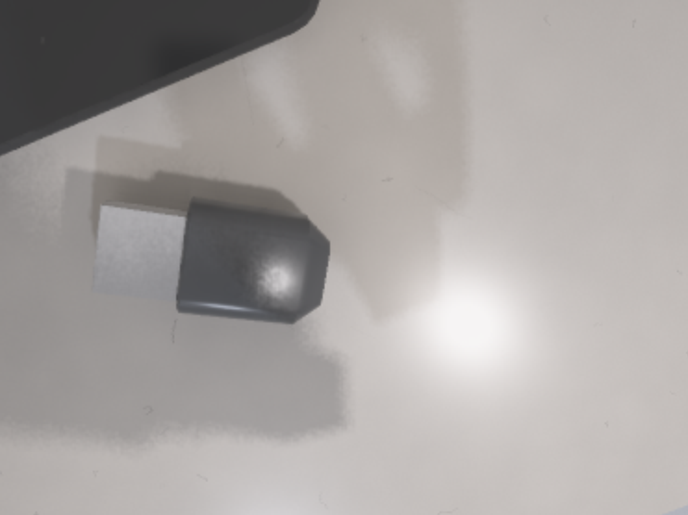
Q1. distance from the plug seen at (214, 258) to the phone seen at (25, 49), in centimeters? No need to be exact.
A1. I get 6 centimeters.

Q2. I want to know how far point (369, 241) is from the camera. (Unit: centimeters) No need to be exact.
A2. 18 centimeters from the camera.

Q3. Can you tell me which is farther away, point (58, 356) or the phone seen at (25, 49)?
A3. Point (58, 356), by depth.

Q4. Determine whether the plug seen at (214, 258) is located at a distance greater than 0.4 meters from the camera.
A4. No

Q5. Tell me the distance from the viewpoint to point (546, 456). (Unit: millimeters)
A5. It's about 204 millimeters away.

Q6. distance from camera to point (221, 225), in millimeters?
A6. Roughly 156 millimeters.

